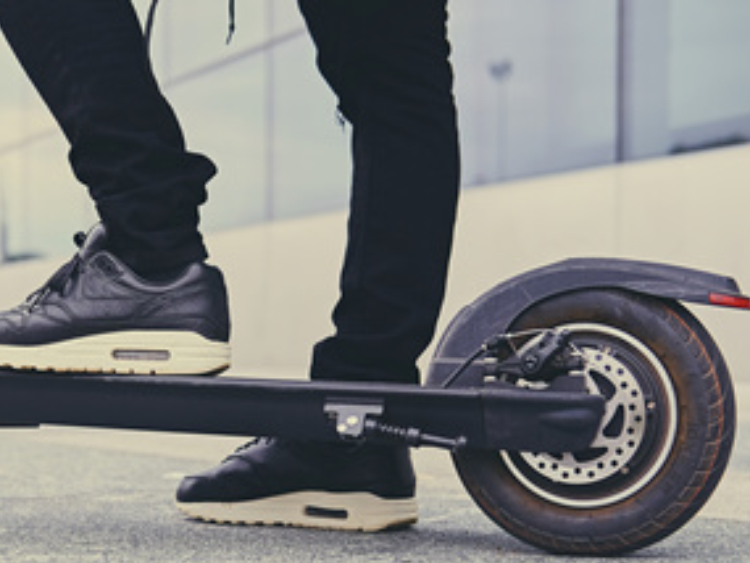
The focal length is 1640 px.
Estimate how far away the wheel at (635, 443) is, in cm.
149.0
